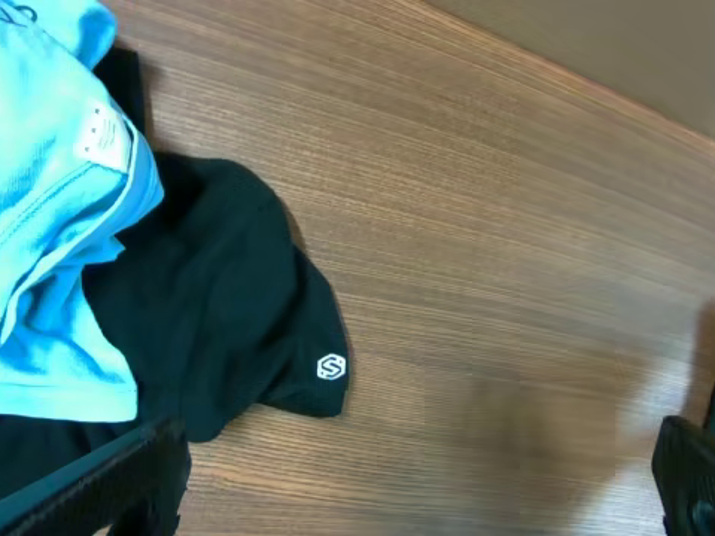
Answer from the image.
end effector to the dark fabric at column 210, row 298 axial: 17 centimeters.
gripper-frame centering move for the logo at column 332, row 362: Left: 6 centimeters, then down: 12 centimeters.
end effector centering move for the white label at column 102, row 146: Left: 15 centimeters, then up: 3 centimeters.
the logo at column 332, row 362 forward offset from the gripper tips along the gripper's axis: 18 centimeters.
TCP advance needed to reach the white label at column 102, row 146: 15 centimeters.
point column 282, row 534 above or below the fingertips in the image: Below.
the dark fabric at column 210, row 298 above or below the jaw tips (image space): Above.
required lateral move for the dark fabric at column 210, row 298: Left.
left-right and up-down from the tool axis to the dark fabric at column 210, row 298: Left: 12 centimeters, then down: 6 centimeters.
